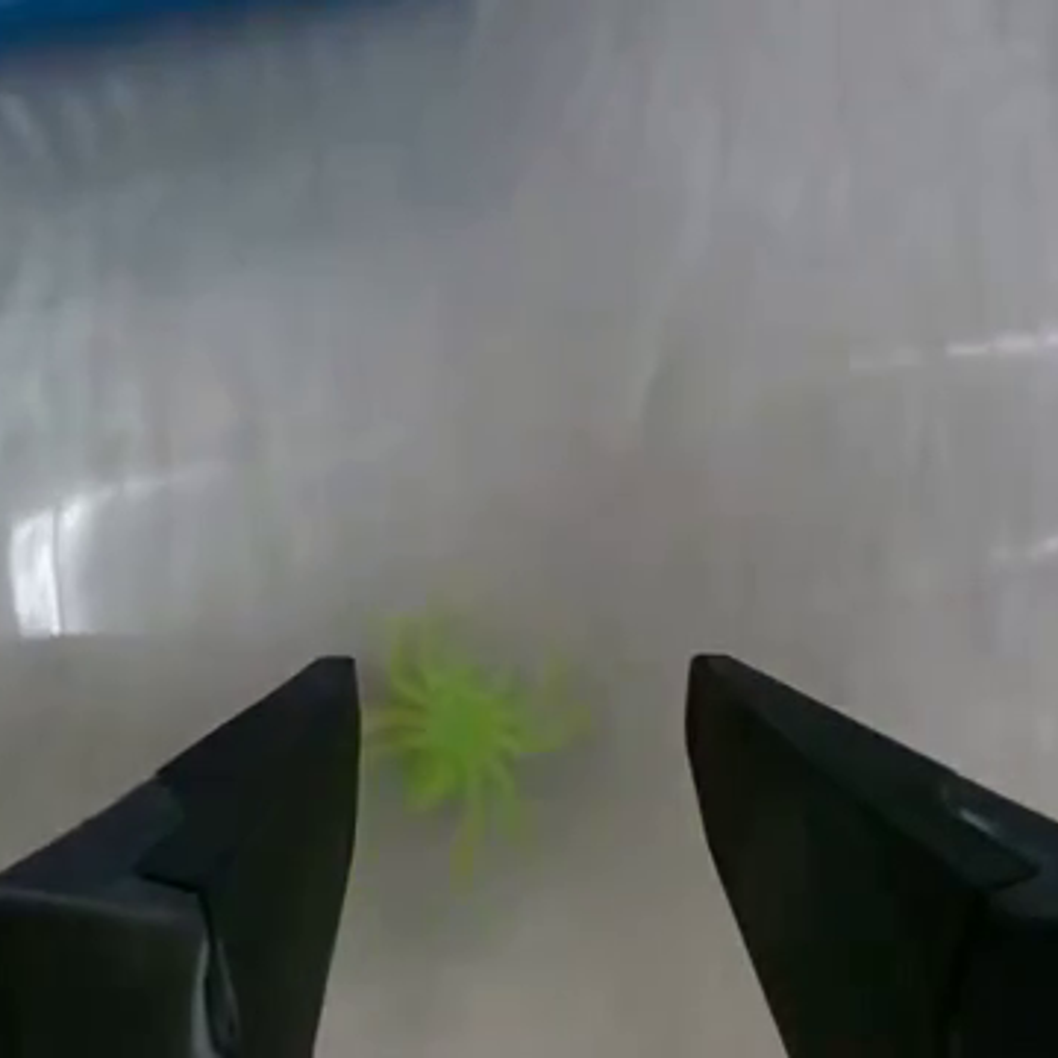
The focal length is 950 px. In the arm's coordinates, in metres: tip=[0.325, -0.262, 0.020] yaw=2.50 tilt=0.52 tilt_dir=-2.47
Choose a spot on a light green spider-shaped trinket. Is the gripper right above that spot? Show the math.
Light green spider-shaped trinket: at (456, 739)
Going straight down, the gripper lands at: (510, 701)
Offset right in the image ≈ -0.006 m
Offset up in the image ≈ -0.005 m
Image right, in the arm's axes = (cos(yaw), sin(yaw)) = (cos(2.50), sin(2.50)) = (-0.801, 0.598)
Image up, in the arm's axes = (-sin(yaw), cos(yaw)) = (-0.598, -0.801)
Move = offset right × image right + offset up × image up = -0.006 × (-0.801, 0.598) + (-0.005) × (-0.598, -0.801) = (0.008, 0.000) m
Target = tip + move = (0.325, -0.262) + (0.008, 0.000) = (0.333, -0.262) m
Length of the move = √(0.008² + 0.000²) = 0.008 m
Lined up (within 0.02 m)? 0.008 < 0.02, so yes
